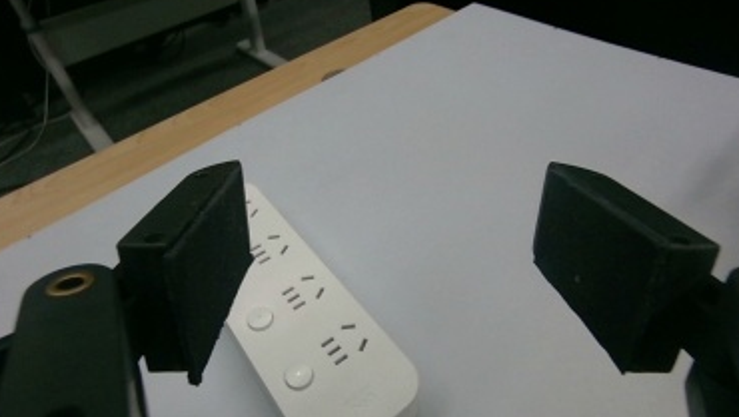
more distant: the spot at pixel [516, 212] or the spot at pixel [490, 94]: The spot at pixel [490, 94].
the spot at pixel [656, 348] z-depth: 8 centimetres.
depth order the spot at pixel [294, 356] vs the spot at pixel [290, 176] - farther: The spot at pixel [290, 176].
